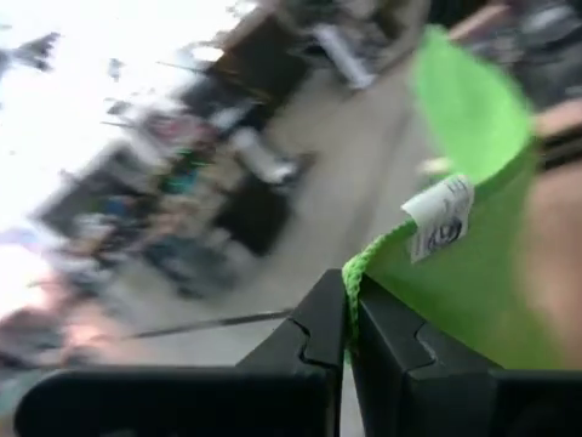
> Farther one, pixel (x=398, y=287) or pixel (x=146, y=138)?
pixel (x=146, y=138)
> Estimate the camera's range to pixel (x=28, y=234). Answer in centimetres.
398
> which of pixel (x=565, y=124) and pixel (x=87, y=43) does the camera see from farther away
pixel (x=87, y=43)
